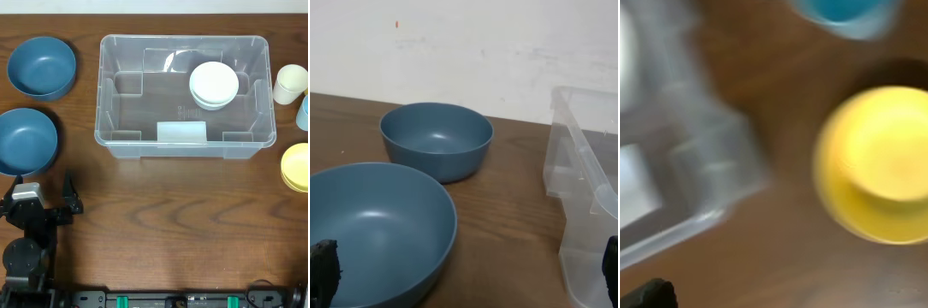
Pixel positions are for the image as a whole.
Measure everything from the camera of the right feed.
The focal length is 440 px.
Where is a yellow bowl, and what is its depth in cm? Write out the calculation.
Position in the image: (898, 164)
Edges: (898, 87), (898, 243)
Span in pixels = 243 − 87 = 156 px
Real span ≈ 12.0 cm
Distance = focal length × real span / span in pixels = 440 × 12.0 / 156 = 33.8 cm
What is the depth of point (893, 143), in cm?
37.2
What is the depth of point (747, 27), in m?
0.402
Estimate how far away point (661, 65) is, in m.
0.417
